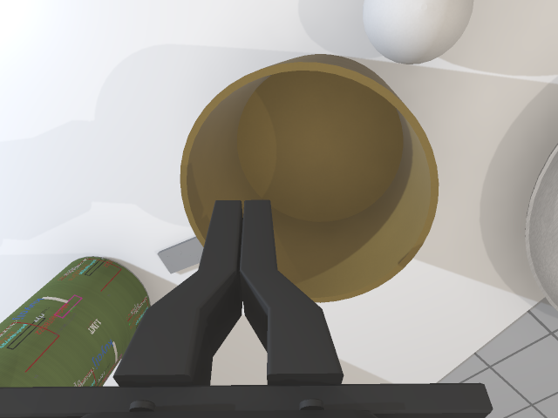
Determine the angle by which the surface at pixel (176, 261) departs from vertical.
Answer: 90 deg.
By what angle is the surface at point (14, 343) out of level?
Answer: 90 deg.
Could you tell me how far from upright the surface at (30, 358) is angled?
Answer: 0 deg.
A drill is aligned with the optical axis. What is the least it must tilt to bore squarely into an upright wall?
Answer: 64 deg.
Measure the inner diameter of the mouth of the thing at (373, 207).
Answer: 9.1 centimeters.
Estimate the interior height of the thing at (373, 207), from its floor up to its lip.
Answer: 6.7 centimeters.
